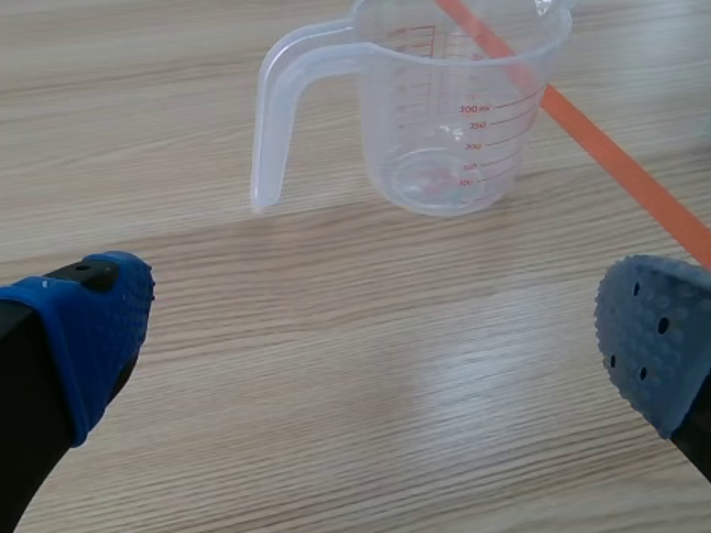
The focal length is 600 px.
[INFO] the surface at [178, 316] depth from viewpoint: 25.0 centimeters.
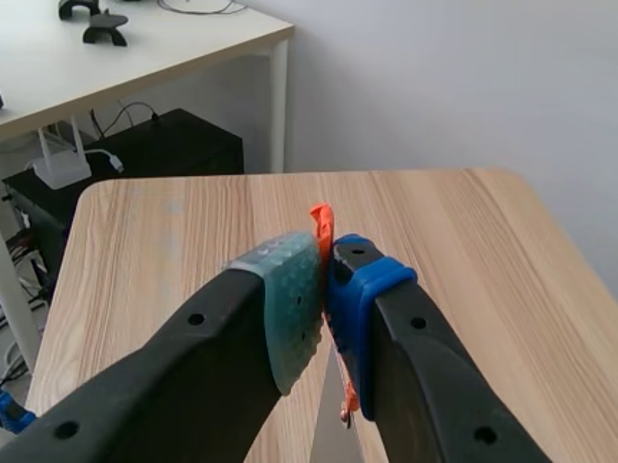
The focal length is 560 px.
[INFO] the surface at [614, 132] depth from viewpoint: 86.1 centimeters.
